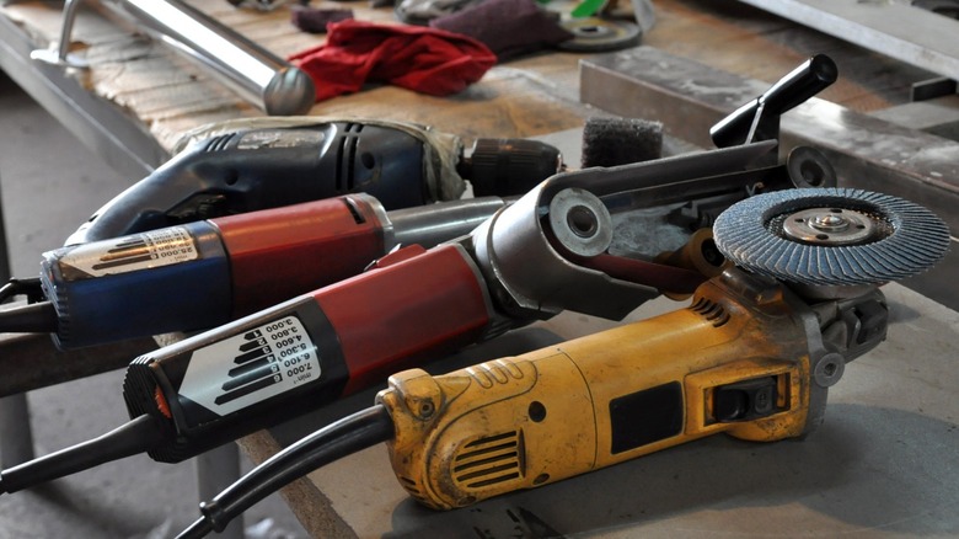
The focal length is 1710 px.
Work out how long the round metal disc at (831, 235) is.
About 0.120 meters
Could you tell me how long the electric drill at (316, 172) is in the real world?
About 0.329 meters
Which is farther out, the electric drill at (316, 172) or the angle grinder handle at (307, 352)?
The electric drill
